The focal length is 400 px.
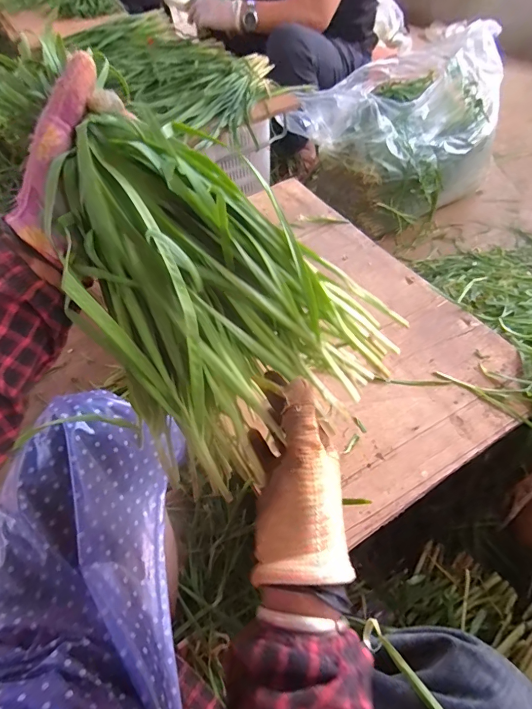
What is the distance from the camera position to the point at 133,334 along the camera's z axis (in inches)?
11.38

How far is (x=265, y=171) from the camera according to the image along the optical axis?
116.5 cm

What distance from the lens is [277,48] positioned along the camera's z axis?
3.806 ft

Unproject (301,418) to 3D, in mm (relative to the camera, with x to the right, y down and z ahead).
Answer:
(25, 45, 285)

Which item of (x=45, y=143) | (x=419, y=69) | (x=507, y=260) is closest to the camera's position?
(x=45, y=143)

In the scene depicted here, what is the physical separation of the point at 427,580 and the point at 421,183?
94.5cm

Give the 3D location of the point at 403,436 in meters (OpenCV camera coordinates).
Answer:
(0.190, 0.114, 0.561)

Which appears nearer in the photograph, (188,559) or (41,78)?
(41,78)

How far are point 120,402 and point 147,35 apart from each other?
1.417 metres

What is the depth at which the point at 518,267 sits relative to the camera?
3.559 feet

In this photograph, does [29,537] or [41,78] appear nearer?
[41,78]

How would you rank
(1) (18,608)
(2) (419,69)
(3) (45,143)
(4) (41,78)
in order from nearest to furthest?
(3) (45,143) < (4) (41,78) < (1) (18,608) < (2) (419,69)

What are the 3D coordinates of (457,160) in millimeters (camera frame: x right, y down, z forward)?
(524, -531, 1104)

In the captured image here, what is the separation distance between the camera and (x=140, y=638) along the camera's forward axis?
1.122ft

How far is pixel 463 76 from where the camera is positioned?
106.8cm

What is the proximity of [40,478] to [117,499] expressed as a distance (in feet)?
0.254

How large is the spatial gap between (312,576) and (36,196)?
303mm

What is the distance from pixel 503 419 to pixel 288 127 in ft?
3.175

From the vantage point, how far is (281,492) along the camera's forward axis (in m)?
0.286

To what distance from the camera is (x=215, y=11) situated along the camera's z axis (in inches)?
45.13

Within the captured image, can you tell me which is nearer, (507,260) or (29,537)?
(29,537)

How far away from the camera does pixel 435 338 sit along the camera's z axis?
66.5 cm

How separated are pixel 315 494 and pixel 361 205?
1.039 metres
